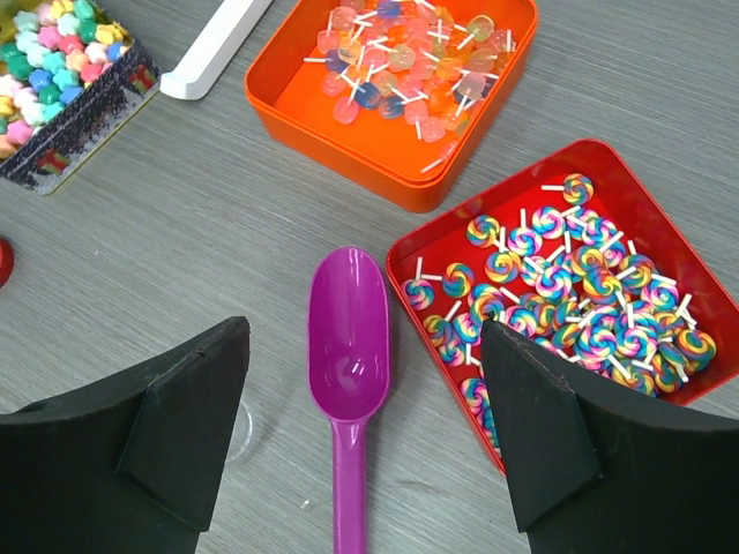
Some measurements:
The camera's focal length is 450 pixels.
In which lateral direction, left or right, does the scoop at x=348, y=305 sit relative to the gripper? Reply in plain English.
Left!
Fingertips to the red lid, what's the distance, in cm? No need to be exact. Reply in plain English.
Roughly 42 cm.
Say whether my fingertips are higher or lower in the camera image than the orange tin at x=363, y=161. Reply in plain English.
The fingertips are lower in the camera image.
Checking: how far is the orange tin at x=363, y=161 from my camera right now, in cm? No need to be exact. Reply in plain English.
That's 34 cm.
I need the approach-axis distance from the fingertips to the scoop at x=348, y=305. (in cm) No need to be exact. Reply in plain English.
About 11 cm, forward only.
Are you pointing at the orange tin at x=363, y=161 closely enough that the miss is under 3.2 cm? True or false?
False
